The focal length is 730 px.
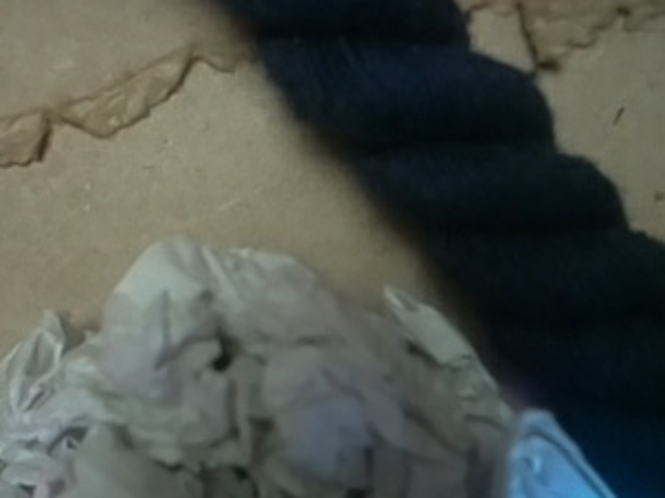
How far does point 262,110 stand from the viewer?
7.6 centimetres

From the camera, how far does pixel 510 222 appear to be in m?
0.068

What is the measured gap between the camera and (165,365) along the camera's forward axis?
6.8 centimetres

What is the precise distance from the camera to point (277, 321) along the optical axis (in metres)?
0.069

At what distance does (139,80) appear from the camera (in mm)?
75

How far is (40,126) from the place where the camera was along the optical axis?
7.3 centimetres

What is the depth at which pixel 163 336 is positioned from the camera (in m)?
0.068

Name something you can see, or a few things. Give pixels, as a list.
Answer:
- thick dark blue rope (464, 152)

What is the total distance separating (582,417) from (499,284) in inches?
0.59

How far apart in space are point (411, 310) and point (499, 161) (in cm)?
1.6

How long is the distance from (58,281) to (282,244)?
24mm

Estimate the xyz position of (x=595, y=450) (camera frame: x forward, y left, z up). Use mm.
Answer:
(68, -25, -19)

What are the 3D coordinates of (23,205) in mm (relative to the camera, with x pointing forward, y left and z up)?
(74, 32, 5)

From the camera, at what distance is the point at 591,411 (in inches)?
2.70
